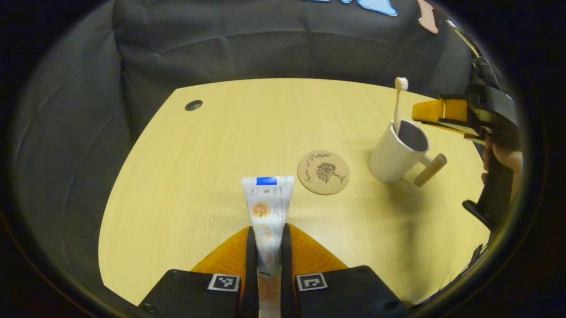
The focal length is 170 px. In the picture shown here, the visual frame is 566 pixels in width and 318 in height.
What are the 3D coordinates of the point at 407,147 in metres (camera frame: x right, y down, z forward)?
(0.202, -0.020, 0.223)

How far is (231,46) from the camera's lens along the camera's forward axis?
493mm

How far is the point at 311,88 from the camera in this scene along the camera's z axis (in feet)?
1.682

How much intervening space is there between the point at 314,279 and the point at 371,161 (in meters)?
0.305

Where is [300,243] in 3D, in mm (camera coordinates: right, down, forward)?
(14, 71, 112)

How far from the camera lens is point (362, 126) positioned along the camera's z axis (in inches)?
15.66

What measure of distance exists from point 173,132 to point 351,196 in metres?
0.442

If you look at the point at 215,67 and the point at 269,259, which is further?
the point at 215,67

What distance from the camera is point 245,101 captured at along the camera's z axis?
458 mm

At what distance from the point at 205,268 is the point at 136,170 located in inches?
14.75

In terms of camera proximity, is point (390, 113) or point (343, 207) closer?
point (343, 207)

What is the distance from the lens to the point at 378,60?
53.1 cm

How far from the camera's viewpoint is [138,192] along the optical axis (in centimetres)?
25.9

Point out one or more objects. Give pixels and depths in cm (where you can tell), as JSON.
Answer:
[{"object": "round cork coaster", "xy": [323, 172], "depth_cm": 31.1}, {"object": "white cup", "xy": [396, 154], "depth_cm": 24.9}, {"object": "light wooden table", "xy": [225, 138], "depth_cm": 36.0}, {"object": "toothbrush", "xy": [402, 85]}, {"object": "white toothpaste tube", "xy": [268, 196], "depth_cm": 13.0}]

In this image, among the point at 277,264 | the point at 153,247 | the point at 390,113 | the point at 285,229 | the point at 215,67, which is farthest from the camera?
the point at 215,67

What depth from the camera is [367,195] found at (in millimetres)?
281

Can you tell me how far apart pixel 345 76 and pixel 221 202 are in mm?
707

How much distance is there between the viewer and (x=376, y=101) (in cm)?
48.5
